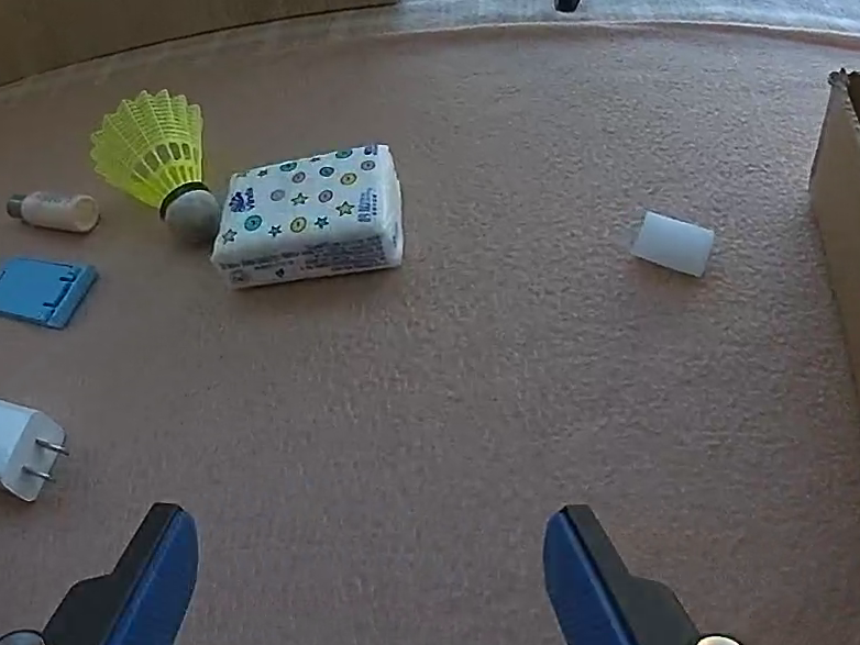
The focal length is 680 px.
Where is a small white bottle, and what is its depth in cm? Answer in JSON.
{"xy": [48, 210], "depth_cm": 34.6}
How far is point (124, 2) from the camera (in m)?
0.450
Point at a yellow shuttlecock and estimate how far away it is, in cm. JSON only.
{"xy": [146, 145], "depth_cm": 30.9}
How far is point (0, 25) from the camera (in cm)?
48.1
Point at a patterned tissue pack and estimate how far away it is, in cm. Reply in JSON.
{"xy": [323, 215], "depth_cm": 26.5}
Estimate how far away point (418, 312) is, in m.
0.262
